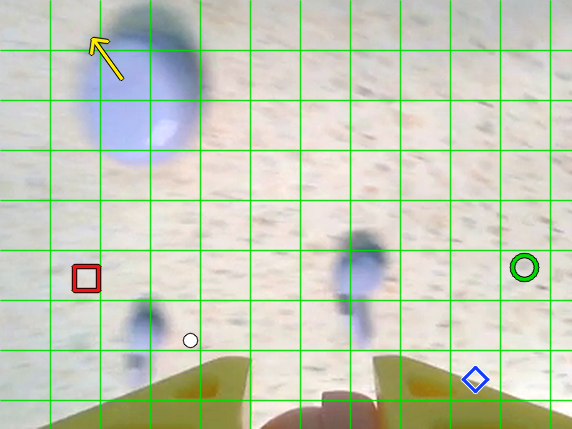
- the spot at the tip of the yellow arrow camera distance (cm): 25.0
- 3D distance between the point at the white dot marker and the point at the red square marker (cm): 5.5
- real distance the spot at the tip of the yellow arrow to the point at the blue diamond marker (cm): 18.9
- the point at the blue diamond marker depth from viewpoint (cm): 20.6
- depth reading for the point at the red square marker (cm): 27.2
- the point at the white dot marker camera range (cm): 25.3
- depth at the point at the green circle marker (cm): 19.3
